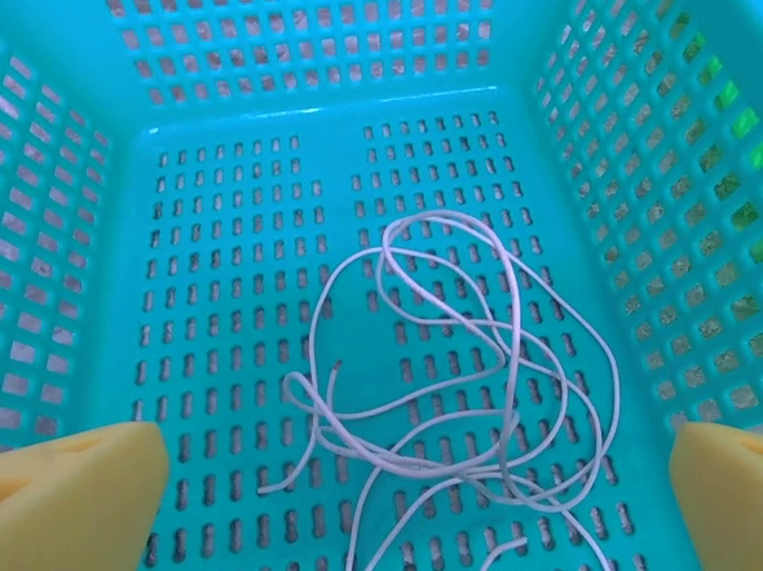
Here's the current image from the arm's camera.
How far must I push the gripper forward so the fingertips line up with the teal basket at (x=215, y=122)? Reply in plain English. 18.4 centimetres forward.
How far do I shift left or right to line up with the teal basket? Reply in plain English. From here, 9.9 centimetres to the left.
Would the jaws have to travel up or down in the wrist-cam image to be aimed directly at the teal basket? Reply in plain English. Needs to go up.
